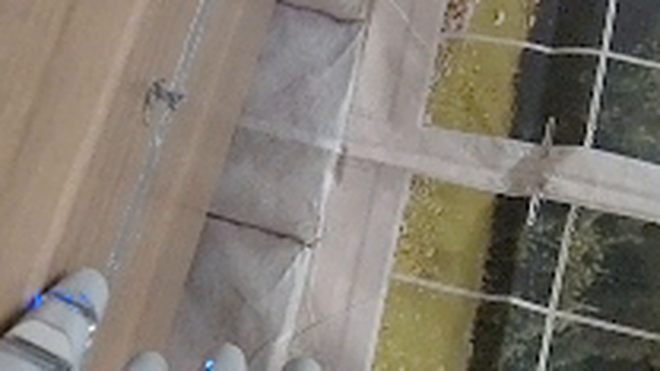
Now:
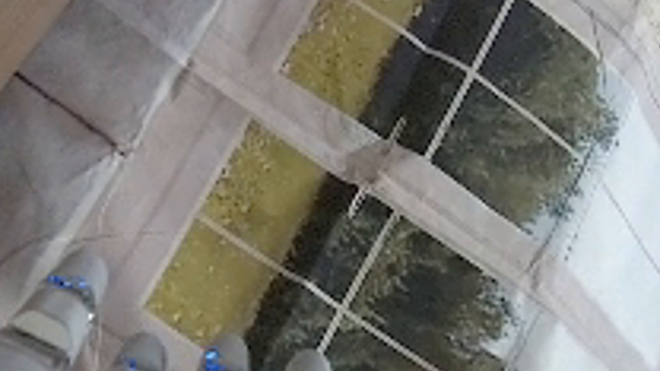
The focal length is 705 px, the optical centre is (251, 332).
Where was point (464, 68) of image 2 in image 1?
[595, 52]
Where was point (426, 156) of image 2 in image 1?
[586, 145]
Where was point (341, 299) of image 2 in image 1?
[547, 303]
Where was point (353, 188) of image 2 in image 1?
[525, 199]
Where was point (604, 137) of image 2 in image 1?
out of view
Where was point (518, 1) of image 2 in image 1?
out of view
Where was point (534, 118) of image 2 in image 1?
out of view
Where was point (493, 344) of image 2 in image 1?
out of view
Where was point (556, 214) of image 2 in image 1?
out of view
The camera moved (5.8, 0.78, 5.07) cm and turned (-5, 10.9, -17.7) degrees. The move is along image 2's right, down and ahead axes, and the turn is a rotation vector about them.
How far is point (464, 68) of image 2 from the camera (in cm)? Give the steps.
Same point in image 1: (595, 52)
Lens distortion: small, but non-square pixels can throw off triangulation
Estimated depth ≈ 52.6 cm
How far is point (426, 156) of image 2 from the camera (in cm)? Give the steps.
Same point in image 1: (586, 145)
Lens distortion: small, but non-square pixels can throw off triangulation
Estimated depth ≈ 51.6 cm
